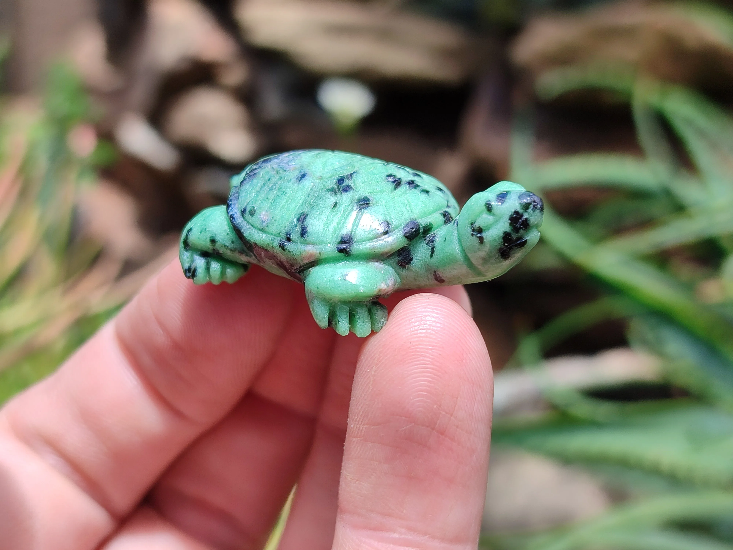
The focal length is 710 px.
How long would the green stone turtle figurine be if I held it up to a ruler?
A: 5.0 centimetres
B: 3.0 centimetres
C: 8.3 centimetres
A
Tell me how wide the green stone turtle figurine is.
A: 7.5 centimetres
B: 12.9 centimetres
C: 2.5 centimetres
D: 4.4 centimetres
C
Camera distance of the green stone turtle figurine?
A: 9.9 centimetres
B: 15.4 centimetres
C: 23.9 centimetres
A
